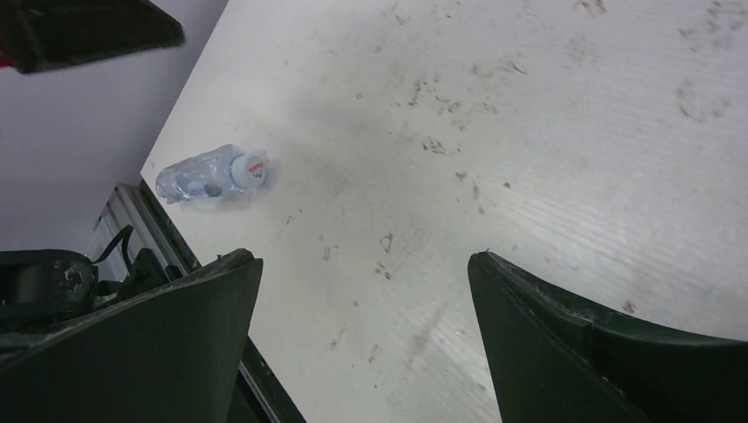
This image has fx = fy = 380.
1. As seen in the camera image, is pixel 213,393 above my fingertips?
No.
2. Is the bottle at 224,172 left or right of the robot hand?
The bottle at 224,172 is positioned to the gripper's left.
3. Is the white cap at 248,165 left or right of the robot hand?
The white cap at 248,165 is positioned to the gripper's left.
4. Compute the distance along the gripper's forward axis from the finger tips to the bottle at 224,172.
For the fingertips to be even with the bottle at 224,172, the arm must advance 18.9 cm.
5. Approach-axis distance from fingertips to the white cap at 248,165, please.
The gripper's remaining advance to be level with the white cap at 248,165 is 18.8 cm.
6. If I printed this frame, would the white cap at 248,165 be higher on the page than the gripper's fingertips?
Yes.
